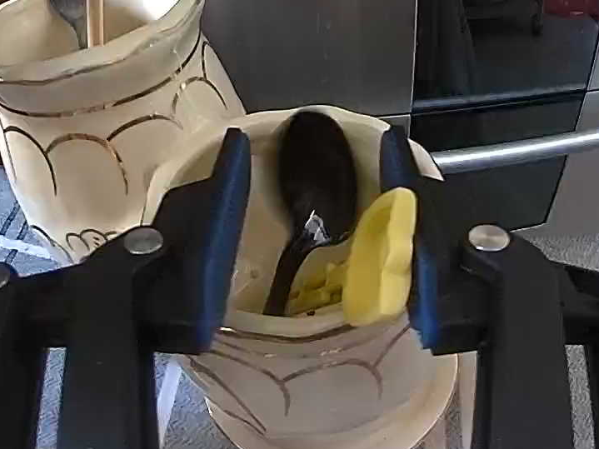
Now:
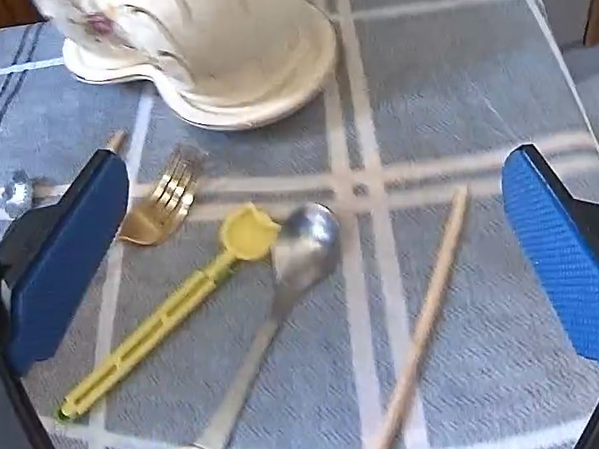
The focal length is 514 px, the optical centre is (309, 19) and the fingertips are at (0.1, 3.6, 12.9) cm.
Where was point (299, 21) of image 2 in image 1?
[422, 379]
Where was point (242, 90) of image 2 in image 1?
[326, 445]
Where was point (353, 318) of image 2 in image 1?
out of view
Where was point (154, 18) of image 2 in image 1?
[228, 391]
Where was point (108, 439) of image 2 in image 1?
out of view
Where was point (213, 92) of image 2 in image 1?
[286, 441]
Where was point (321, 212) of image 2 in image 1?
out of view
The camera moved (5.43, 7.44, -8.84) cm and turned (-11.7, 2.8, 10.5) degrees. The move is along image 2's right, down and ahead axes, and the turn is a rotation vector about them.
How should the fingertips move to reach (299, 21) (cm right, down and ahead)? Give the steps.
Same point in image 1: (422, 379)
Lens distortion: too large to triangulate
Estimated depth: about 24.5 cm
Right of the camera = (x - centre x) * depth / focal length = (299 - 309) * 24.5 / 514 = -0.5 cm
Down from the camera = (y - centre y) * depth / focal length = (21 - 19) * 24.5 / 514 = 0.1 cm
Offset = (right, down, depth) - fingertips = (-0.5, 0.1, 24.5) - (0.1, 3.6, 12.9) = (-0.6, -3.5, 11.6) cm
Would the fingertips close on that exact spot? no
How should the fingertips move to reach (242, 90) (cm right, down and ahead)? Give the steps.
Same point in image 1: (326, 445)
Lens distortion: too large to triangulate
Estimated depth: about 24.3 cm
Right of the camera = (x - centre x) * depth / focal length = (242 - 309) * 24.3 / 514 = -3.2 cm
Down from the camera = (y - centre y) * depth / focal length = (90 - 19) * 24.3 / 514 = 3.4 cm
Offset = (right, down, depth) - fingertips = (-3.2, 3.4, 24.3) - (0.1, 3.6, 12.9) = (-3.3, -0.2, 11.4) cm
Would the fingertips close on that exact spot? no
